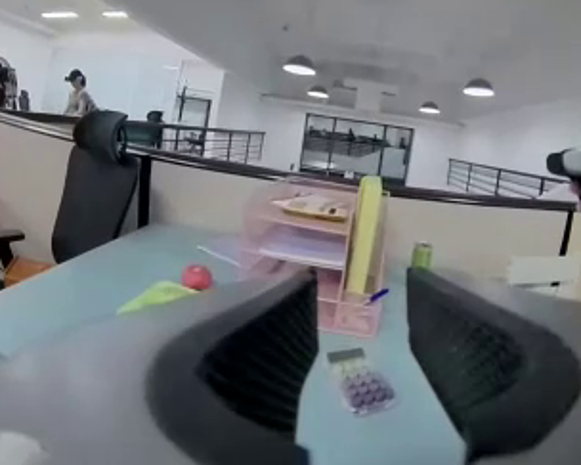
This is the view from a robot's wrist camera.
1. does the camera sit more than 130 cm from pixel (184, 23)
Yes
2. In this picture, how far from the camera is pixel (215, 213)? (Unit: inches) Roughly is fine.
45
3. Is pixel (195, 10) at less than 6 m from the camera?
Yes
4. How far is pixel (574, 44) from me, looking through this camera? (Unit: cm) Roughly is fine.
207
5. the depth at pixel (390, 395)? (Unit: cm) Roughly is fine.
47
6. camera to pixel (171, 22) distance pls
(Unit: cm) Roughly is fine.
286
